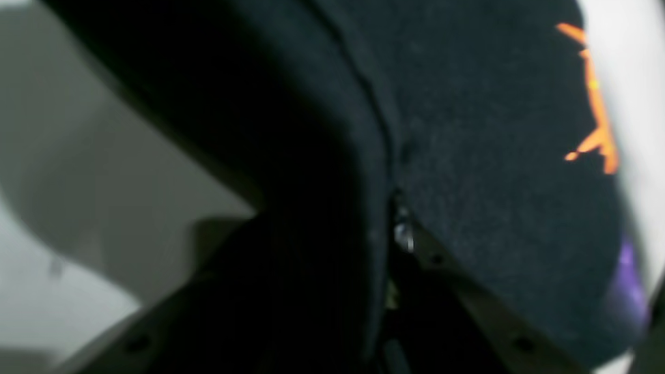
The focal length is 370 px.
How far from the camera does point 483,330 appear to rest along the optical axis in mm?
61

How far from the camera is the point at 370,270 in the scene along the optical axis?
0.088 metres

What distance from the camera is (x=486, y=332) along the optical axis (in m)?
0.061

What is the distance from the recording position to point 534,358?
0.181 ft

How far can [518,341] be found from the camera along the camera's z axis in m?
0.059

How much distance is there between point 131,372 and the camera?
0.053m
